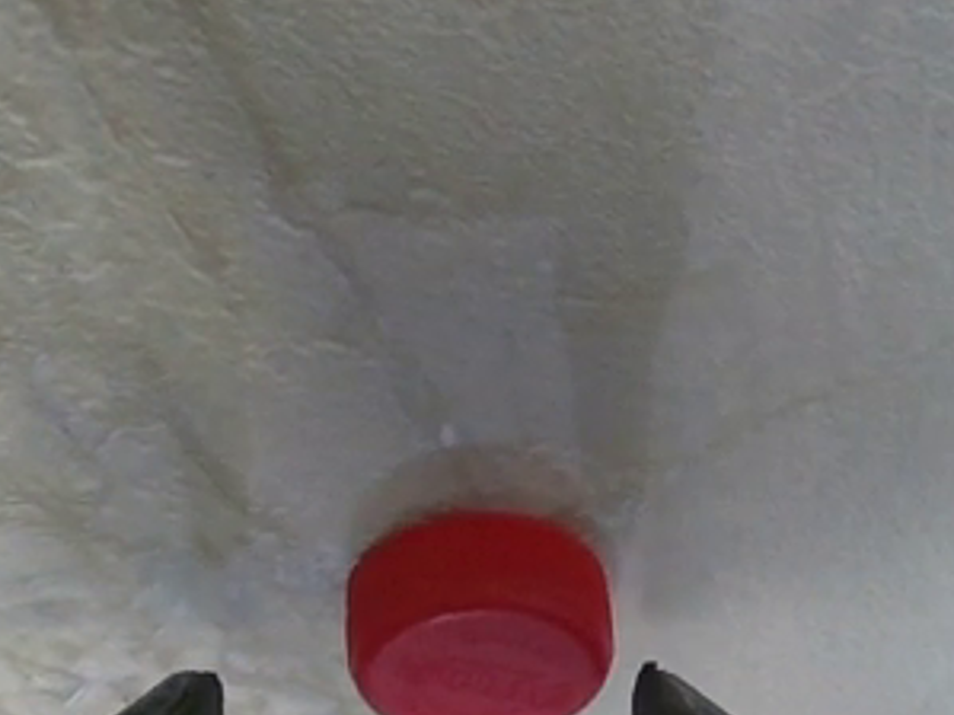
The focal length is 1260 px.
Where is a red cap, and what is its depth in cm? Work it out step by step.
Position in the image: (477, 614)
Edge pixels: (349, 627), (611, 627)
Size in pixels = 611 - 349 = 262 px
Actual size ≈ 3.0 cm
Depth = focal length * actual size / size in pixels = 1260 * 3.0 / 262 = 14.4 cm
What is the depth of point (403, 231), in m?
0.115
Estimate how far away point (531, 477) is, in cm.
14.0
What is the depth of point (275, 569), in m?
0.151
